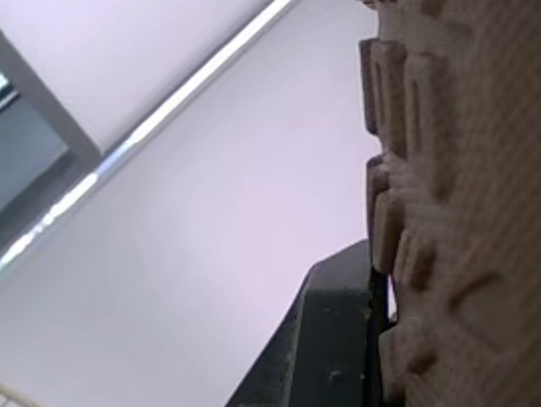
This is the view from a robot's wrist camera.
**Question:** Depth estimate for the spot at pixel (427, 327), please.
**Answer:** 6.1 centimetres

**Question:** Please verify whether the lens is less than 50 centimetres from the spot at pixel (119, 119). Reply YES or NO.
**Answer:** NO

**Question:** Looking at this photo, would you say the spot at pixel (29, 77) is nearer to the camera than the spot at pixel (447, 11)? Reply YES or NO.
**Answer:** NO

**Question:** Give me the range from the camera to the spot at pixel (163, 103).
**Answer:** 121.0 centimetres

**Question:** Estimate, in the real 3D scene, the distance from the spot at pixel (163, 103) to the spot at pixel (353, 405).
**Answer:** 116.7 centimetres

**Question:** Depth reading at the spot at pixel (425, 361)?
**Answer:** 6.2 centimetres

